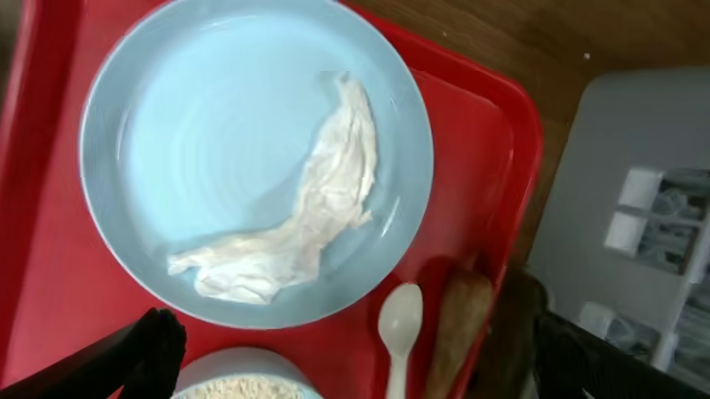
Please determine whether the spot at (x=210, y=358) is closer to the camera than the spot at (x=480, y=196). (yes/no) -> Yes
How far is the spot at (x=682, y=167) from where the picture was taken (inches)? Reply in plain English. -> Roughly 8.0 inches from the viewpoint.
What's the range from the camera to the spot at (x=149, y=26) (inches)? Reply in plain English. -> 6.4 inches from the camera.
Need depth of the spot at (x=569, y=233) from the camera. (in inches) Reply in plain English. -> 10.0 inches from the camera.
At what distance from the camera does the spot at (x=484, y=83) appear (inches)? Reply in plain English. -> Its depth is about 9.3 inches.
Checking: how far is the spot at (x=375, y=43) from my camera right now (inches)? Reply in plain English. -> That's 7.8 inches.
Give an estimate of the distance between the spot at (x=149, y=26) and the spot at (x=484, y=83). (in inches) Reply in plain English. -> It's about 7.6 inches.
